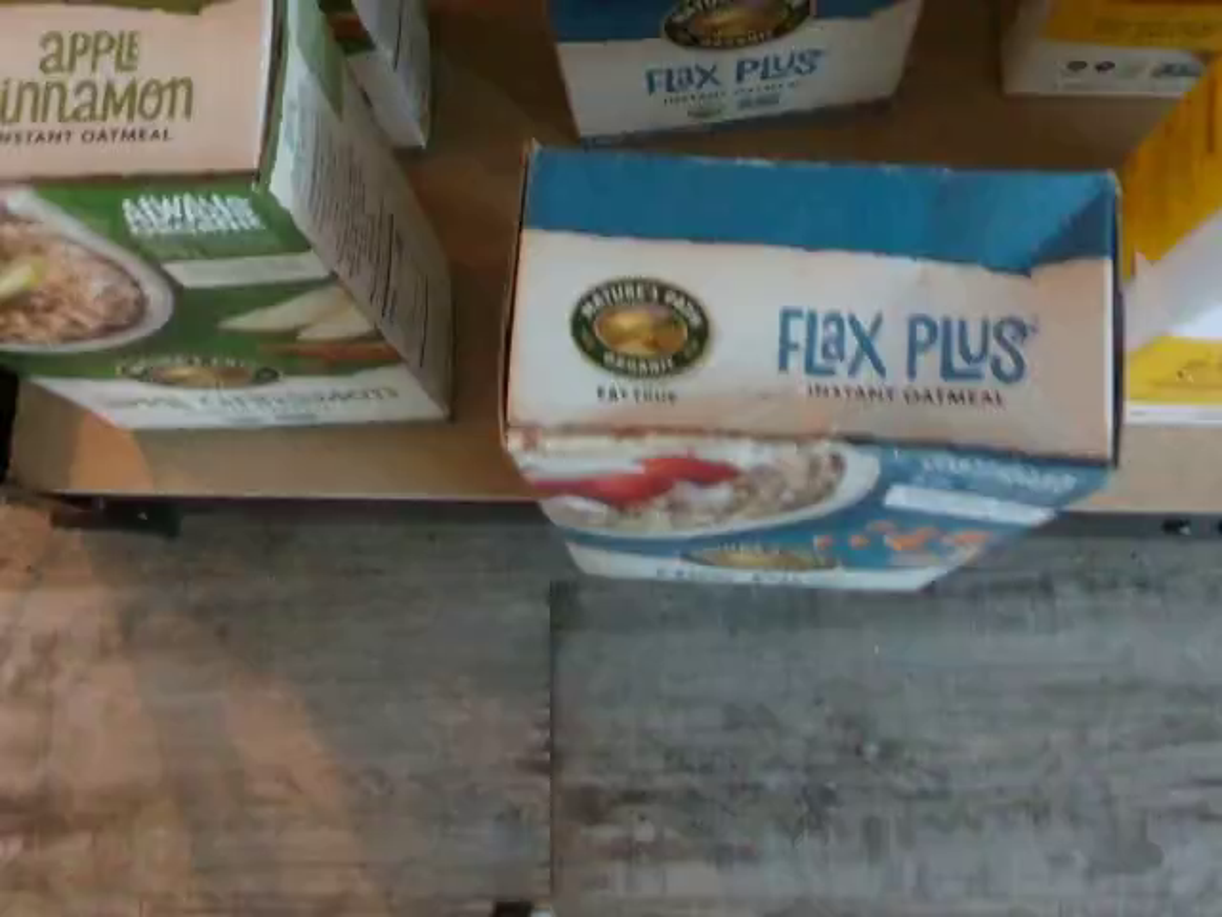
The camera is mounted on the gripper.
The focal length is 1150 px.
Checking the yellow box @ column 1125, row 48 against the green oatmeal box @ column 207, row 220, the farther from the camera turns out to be the yellow box.
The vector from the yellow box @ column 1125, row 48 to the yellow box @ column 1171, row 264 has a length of 16 centimeters.
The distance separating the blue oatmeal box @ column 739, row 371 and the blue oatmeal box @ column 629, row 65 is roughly 21 centimeters.
